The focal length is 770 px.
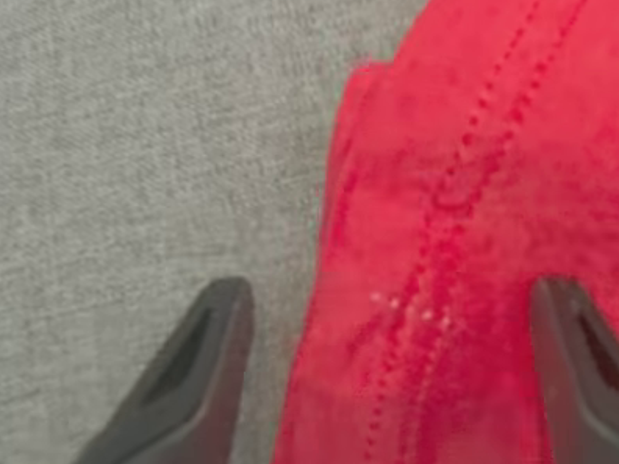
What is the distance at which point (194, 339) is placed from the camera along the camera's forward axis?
0.10m

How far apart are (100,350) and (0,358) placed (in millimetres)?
16

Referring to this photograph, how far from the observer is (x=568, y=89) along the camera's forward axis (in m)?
0.11

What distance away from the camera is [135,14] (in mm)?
139

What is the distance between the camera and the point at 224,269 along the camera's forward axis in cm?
11.9

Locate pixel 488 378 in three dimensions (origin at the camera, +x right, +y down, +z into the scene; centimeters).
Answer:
(2.5, 2.0, 10.4)

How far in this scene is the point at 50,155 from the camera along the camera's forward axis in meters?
0.13

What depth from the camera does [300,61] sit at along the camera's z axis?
0.424 ft

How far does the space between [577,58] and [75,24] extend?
0.284 ft

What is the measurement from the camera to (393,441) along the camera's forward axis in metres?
0.10

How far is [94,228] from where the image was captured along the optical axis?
0.12 meters

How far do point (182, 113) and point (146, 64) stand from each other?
0.040 ft

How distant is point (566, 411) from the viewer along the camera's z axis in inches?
3.34

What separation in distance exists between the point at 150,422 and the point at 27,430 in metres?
0.04

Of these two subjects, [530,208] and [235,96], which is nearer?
[530,208]

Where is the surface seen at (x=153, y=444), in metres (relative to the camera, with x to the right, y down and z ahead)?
(-0.016, 0.022, 0.079)

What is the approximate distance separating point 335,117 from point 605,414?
0.07 meters

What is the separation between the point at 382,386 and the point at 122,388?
39mm

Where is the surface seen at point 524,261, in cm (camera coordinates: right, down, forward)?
(3.1, 0.4, 10.7)
